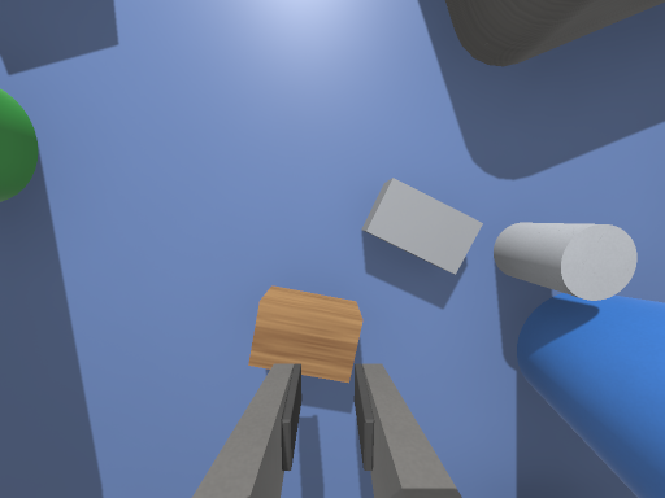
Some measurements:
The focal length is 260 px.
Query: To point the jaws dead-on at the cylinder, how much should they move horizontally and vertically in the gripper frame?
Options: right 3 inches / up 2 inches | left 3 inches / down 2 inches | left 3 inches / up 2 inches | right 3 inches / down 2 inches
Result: right 3 inches / up 2 inches
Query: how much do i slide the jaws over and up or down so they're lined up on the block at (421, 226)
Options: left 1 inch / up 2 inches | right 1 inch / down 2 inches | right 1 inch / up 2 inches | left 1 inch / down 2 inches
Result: right 1 inch / up 2 inches
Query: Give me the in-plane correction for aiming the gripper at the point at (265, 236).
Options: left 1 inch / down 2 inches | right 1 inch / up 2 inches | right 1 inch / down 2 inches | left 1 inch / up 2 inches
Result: left 1 inch / up 2 inches
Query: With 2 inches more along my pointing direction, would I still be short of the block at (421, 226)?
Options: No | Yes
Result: No
